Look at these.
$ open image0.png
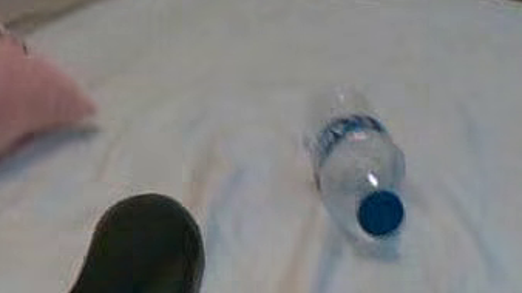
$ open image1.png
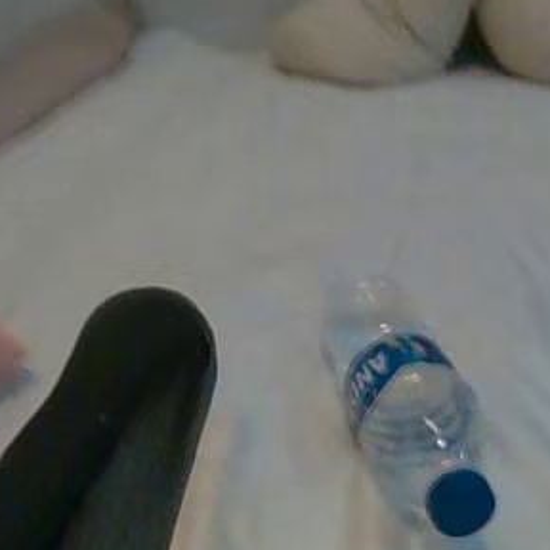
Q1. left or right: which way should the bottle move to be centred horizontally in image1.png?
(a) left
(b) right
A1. (a)

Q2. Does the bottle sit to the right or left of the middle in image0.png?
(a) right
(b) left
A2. (a)

